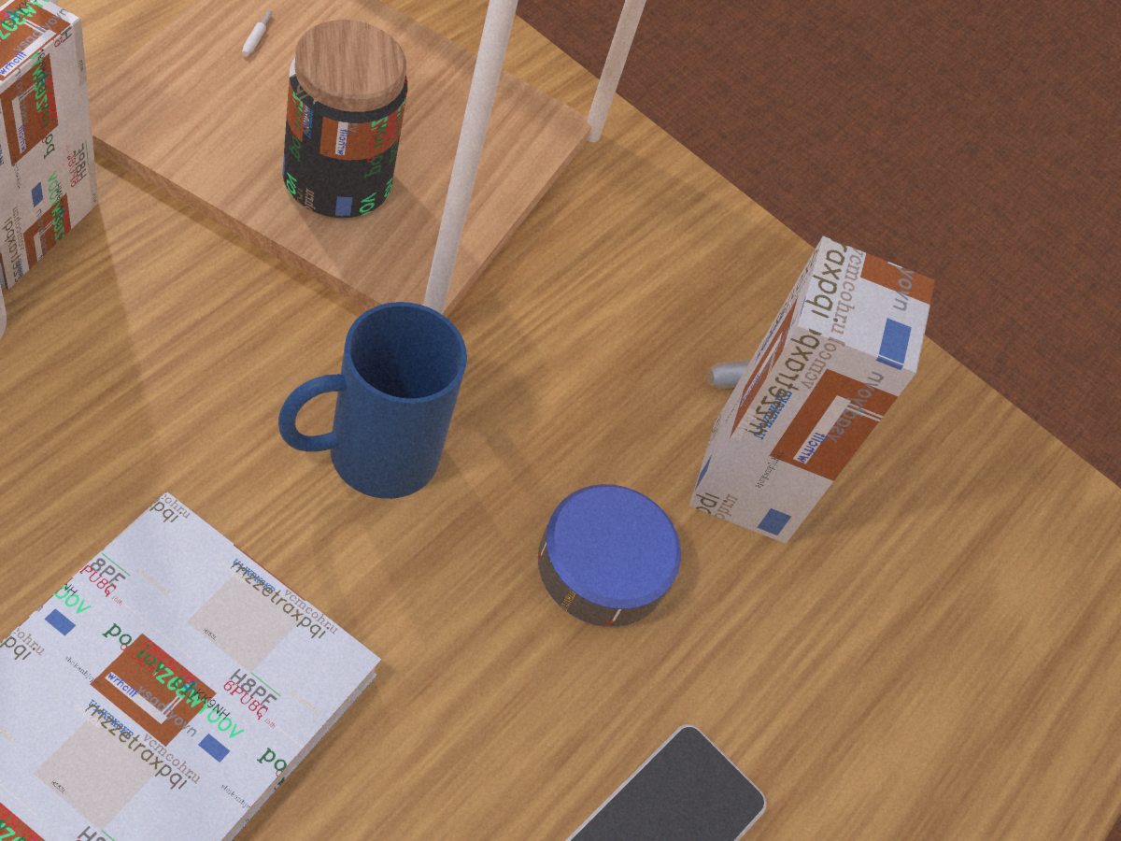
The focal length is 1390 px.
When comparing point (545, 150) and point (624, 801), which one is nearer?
point (624, 801)

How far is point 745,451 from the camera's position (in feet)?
2.783

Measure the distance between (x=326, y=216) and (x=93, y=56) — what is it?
22.3 centimetres

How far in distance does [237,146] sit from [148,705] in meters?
0.414

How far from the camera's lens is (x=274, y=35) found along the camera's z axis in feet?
3.404

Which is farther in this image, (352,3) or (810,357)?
(352,3)

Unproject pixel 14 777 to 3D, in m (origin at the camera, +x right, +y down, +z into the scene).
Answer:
(-0.279, 0.183, 0.711)

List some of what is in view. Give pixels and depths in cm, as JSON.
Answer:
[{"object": "box", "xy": [814, 389], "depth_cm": 78.3}, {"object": "plug", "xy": [256, 35], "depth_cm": 102.4}]

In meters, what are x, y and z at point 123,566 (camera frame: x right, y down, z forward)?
(-0.246, 0.082, 0.784)

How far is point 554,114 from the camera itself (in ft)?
3.466

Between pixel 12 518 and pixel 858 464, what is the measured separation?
21.58 inches

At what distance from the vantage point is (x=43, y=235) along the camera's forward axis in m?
0.895

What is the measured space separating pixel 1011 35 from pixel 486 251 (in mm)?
1616

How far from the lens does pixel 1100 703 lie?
2.959ft

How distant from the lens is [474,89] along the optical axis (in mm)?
735

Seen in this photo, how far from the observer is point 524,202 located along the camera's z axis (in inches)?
39.50

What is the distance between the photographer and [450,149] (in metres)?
1.015

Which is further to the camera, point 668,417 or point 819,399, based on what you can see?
point 668,417
